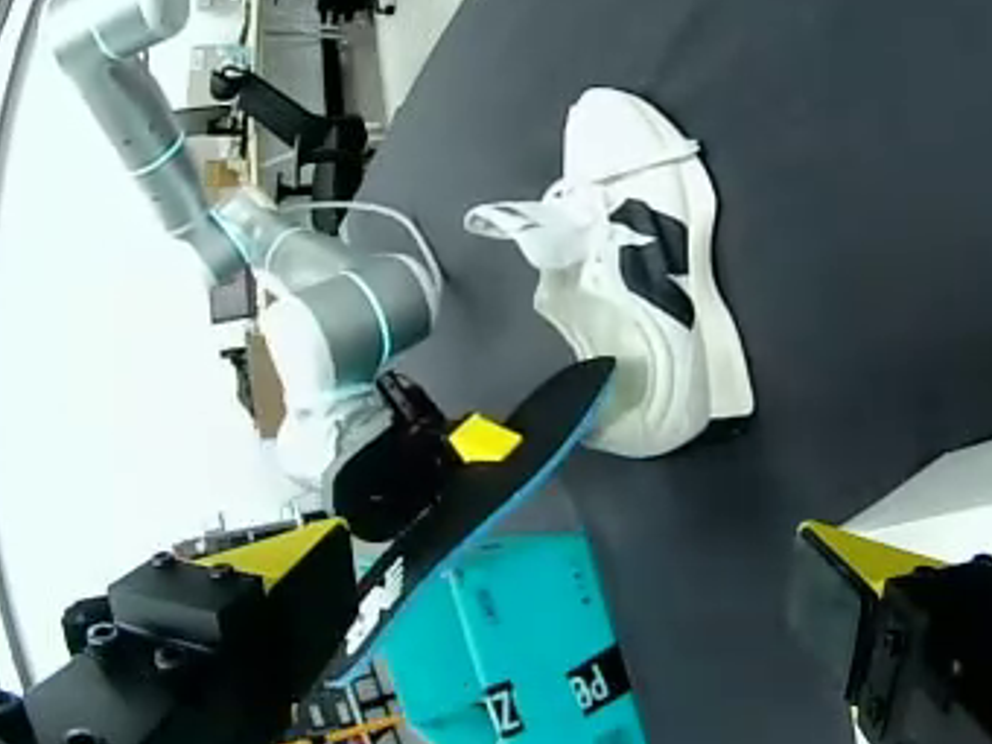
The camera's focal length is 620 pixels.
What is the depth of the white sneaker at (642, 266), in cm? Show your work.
Physical size ≈ 14.0 cm
Edge pixels: (545, 320), (714, 227)
Apparent size = sqrt((714 - 545)^2 + (320 - 227)^2) = 193 px
Distance from the camera = focal length * physical size / apparent size = 620 * 14.0 / 193 = 45.0 cm
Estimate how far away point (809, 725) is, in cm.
37.8
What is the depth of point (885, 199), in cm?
33.3
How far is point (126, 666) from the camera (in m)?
0.049
